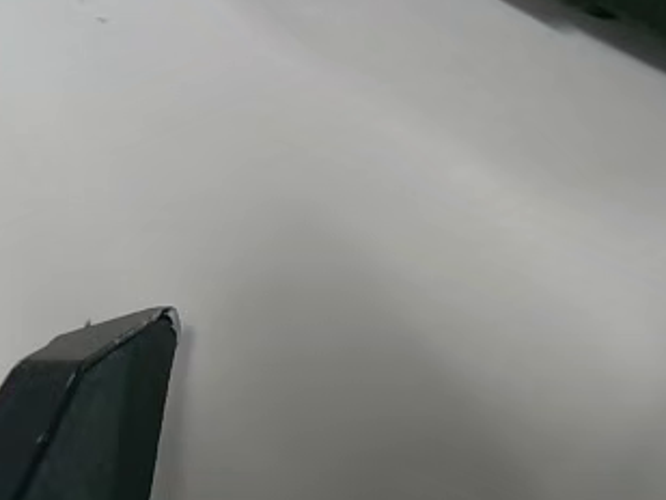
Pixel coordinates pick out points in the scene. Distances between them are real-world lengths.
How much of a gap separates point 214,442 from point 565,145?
0.064 m

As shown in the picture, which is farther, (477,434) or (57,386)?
(477,434)

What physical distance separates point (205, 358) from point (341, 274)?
2.1 cm

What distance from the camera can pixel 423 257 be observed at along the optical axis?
113 mm

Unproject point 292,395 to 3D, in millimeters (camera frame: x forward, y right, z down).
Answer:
(104, -5, 18)

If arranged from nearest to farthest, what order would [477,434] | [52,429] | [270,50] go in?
[52,429], [477,434], [270,50]

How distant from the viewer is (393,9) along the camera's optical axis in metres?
0.150

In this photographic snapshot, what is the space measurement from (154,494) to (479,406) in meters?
0.039

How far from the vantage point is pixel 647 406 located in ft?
0.314

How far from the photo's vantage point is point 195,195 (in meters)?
0.128

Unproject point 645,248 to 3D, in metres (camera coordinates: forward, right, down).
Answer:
(0.109, 0.041, 0.000)

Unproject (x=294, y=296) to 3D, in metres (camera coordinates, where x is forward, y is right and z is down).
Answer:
(0.113, -0.005, 0.006)

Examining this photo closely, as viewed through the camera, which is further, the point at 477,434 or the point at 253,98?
the point at 253,98

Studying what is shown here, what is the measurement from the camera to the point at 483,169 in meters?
0.121

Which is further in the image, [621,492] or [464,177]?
[464,177]

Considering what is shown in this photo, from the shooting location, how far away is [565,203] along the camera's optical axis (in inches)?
4.51

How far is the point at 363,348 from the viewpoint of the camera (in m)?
0.106

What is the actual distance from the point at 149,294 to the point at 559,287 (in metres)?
0.054

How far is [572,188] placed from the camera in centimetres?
11.6

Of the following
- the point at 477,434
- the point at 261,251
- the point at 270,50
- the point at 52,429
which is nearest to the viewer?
the point at 52,429

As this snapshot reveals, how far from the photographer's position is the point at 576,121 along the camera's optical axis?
0.406ft

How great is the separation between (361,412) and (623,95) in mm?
65
